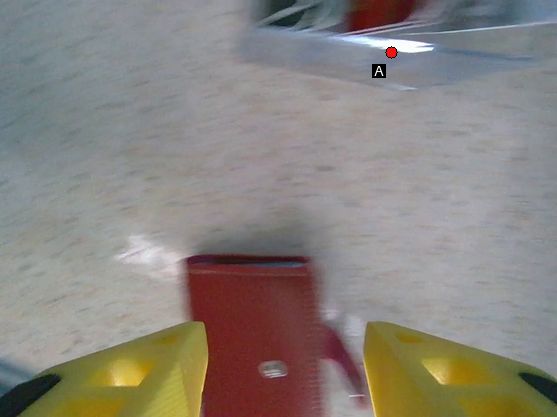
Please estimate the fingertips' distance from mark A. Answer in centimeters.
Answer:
14.9
